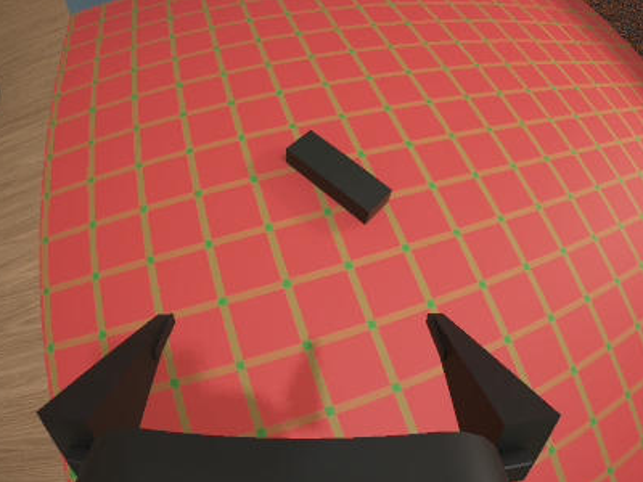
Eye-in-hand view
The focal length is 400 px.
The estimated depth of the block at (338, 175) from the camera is 35.6 cm.
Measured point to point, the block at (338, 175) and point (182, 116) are 19.2 cm apart.
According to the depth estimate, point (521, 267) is 35.2 cm from the camera.
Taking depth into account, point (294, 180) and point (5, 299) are 148.8 cm apart.
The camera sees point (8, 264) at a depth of 128.0 cm.
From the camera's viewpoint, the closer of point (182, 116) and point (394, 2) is point (182, 116).
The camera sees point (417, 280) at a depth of 34.0 cm.
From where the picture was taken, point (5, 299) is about 121.5 cm away.
